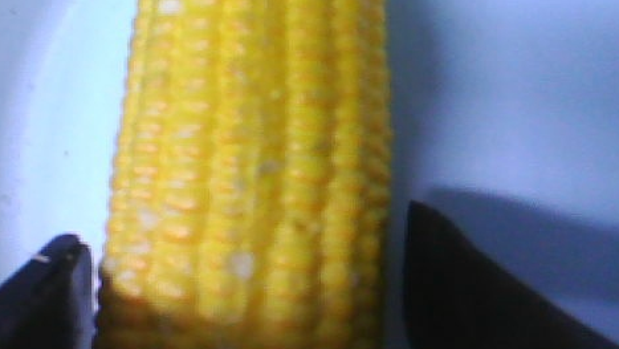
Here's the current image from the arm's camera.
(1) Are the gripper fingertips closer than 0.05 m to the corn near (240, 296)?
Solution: Yes.
